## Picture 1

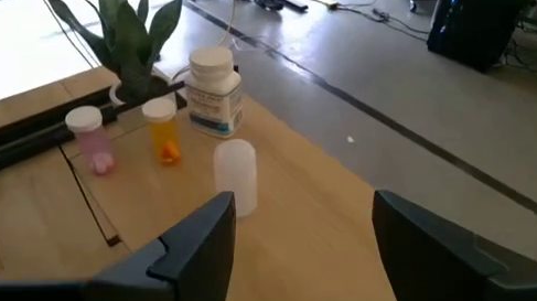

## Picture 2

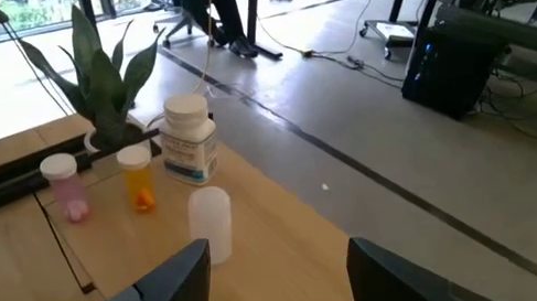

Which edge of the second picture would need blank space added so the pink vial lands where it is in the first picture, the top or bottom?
bottom
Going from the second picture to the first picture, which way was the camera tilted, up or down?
down
